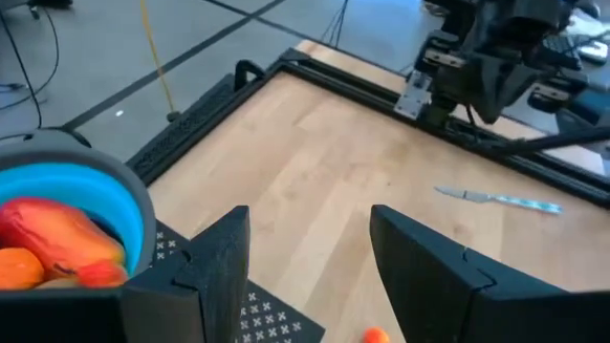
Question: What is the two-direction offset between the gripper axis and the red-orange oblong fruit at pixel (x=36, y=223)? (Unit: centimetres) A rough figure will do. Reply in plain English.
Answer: To line the gripper up with the red-orange oblong fruit at pixel (x=36, y=223) in its own frame, it should move 20cm left and 9cm down.

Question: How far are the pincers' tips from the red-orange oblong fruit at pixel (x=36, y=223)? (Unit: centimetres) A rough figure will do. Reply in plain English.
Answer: The straight-line distance between the gripper tips and the red-orange oblong fruit at pixel (x=36, y=223) is 26cm.

